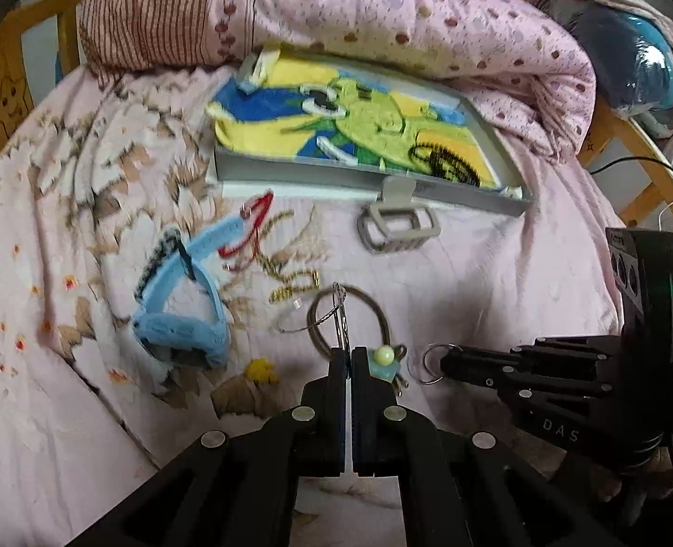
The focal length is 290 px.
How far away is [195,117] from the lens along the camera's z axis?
23.7cm

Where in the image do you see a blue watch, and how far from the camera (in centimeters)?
(179, 330), 12.6 centimeters

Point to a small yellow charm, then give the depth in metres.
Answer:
[259, 368], 0.156 metres

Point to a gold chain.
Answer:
[295,282]

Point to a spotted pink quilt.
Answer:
(412,25)

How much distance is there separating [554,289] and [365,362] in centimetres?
27.7

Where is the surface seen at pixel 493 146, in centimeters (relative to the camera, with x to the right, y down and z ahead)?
(22.8, -18.8, 34.8)

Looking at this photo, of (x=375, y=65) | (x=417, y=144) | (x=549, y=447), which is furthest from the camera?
(x=375, y=65)

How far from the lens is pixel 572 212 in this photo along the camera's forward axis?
347 mm

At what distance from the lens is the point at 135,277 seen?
162 millimetres

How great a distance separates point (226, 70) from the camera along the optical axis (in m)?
0.309

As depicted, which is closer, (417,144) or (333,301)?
(333,301)

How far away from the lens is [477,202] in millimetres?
275

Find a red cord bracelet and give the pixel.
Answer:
(261, 210)

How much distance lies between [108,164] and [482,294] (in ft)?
1.202

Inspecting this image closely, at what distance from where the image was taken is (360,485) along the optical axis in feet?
0.430

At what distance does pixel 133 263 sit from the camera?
164mm

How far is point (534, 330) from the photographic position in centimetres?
22.2

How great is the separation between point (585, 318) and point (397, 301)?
0.259 m

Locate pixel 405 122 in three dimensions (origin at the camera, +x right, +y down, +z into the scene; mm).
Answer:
(91, -203, 341)

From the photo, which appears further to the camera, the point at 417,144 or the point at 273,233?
the point at 417,144

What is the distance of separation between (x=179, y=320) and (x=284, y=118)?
0.249 m
